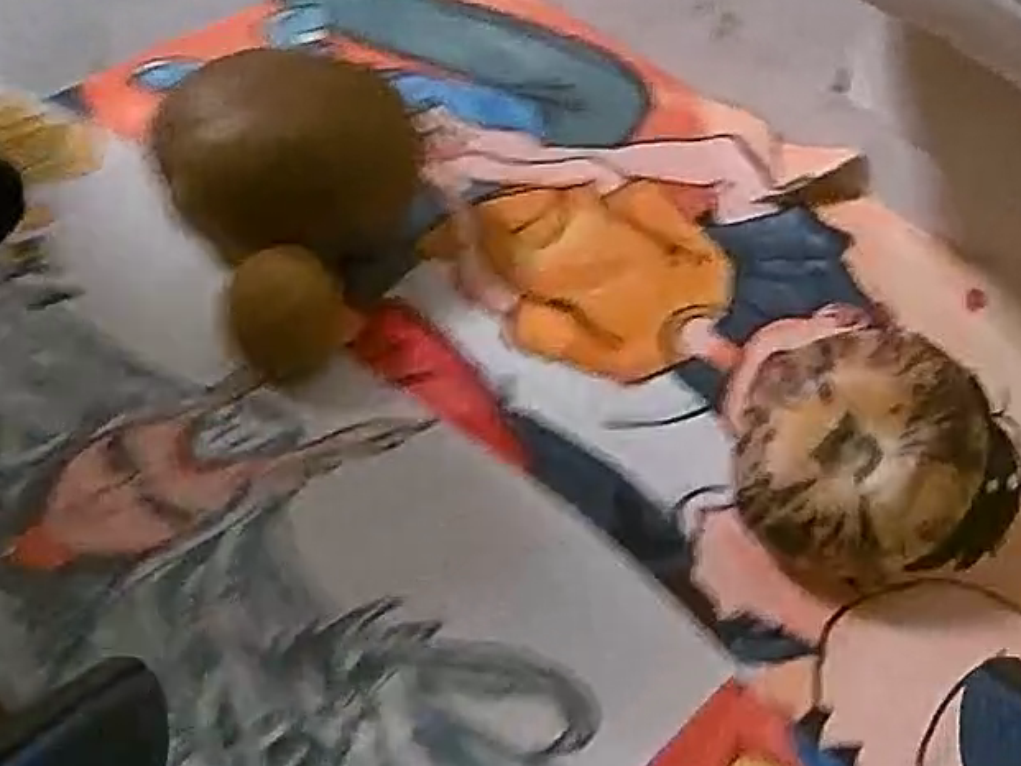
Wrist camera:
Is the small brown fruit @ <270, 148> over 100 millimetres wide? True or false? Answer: False.
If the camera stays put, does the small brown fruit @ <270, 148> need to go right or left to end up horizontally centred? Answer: Right.
